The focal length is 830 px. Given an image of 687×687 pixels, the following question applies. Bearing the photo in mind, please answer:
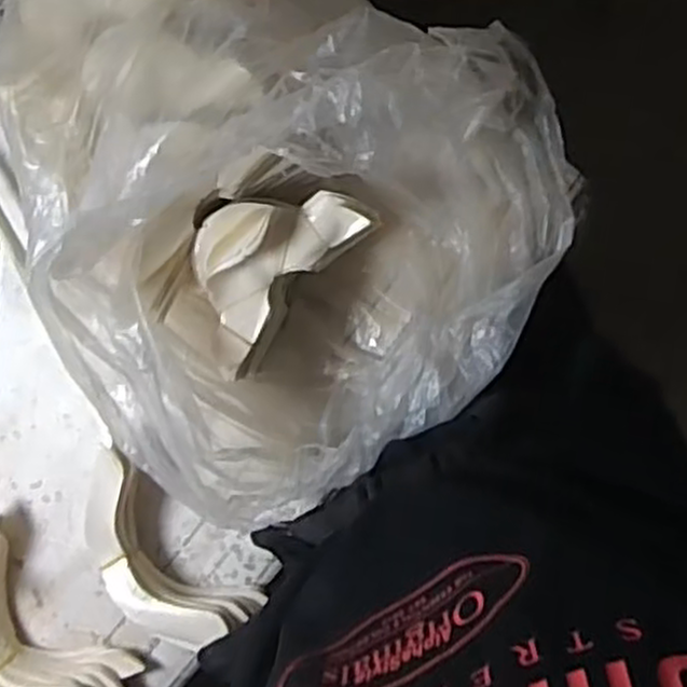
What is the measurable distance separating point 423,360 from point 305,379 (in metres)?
0.117

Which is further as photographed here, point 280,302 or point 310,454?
point 280,302

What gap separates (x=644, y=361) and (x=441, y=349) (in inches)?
47.11

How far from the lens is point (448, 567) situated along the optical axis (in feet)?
1.263

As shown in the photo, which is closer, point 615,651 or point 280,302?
point 615,651

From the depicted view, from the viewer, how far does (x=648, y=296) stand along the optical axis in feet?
5.382

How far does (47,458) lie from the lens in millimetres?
684

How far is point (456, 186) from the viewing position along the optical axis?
1.868 ft

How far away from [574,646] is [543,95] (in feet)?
1.162

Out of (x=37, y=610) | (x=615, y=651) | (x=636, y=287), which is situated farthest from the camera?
(x=636, y=287)

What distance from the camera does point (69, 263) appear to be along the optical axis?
485 mm

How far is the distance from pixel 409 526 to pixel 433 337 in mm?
174

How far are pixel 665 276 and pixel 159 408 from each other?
1319mm

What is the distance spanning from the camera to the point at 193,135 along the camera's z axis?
48.1 cm

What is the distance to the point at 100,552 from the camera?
633 mm

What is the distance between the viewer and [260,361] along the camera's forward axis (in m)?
0.652

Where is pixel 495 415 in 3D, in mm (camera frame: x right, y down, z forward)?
(95, 44, 524)

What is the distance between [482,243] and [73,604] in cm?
43.1

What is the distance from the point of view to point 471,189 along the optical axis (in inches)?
22.17

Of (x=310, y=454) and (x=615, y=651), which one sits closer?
(x=615, y=651)

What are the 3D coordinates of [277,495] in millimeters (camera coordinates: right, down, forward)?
(-44, 102, 584)

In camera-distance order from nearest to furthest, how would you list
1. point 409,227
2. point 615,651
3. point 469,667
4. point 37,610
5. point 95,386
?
1. point 615,651
2. point 469,667
3. point 95,386
4. point 409,227
5. point 37,610

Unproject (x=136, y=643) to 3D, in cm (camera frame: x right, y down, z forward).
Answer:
(-16.0, 23.0, 68.1)
